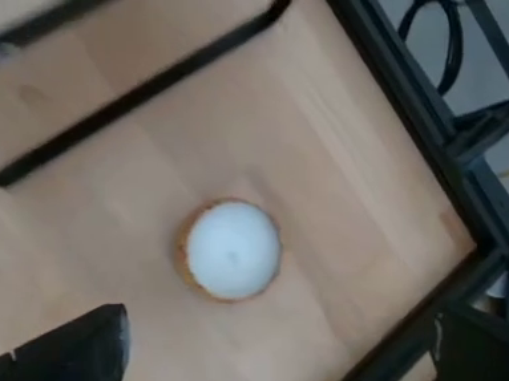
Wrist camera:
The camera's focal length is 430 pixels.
Seen from the camera, the short round candle at x=230, y=250 lies at a depth of 9.6 inches.
To line the gripper up with the short round candle at x=230, y=250, it needs to move 0.5 inches to the left.
